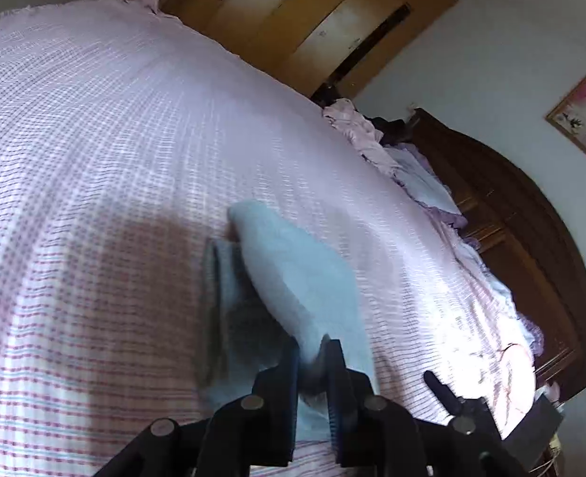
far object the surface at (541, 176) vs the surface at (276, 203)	the surface at (541, 176)
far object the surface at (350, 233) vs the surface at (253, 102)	the surface at (253, 102)
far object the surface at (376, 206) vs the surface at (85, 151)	the surface at (376, 206)
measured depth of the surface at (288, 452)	2.5 inches
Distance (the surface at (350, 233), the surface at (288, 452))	17.3 inches
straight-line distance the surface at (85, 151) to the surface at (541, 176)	71.9 inches
